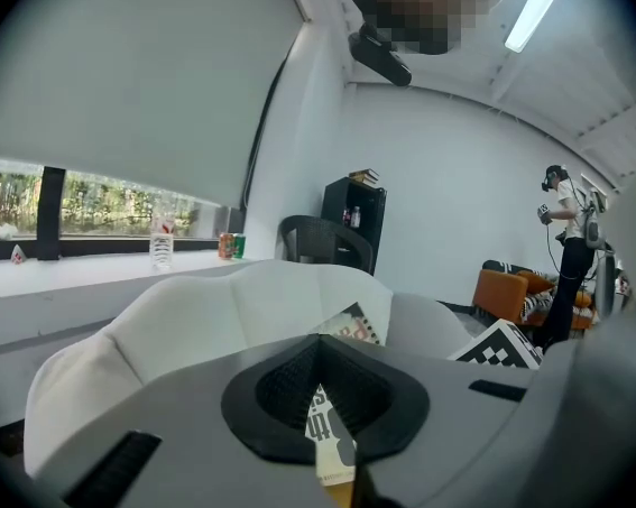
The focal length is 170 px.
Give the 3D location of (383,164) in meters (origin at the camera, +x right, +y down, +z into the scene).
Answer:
(0.776, -1.071, 1.795)

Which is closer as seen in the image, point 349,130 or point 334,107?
point 334,107

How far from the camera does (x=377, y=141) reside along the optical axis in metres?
1.789

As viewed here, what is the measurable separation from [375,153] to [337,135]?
52.0 centimetres

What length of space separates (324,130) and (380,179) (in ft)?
2.823

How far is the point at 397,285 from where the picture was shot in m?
1.837

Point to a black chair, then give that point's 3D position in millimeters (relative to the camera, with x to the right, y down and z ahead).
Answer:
(321, 236), at (22, -120, 1122)

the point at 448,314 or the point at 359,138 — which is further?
the point at 359,138

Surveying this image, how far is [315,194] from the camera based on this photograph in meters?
1.471

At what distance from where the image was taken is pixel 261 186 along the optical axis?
3.211 ft

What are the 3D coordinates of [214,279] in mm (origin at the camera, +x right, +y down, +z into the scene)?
(-243, 62, 363)

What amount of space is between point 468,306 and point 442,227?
1025 mm

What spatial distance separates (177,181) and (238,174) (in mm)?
410

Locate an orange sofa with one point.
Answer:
(512,294)

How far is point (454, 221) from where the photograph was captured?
1.610 m

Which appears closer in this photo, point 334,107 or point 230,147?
point 230,147

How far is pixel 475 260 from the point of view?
1.558 meters

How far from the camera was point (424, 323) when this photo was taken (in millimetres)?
405

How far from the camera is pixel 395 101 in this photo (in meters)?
1.665
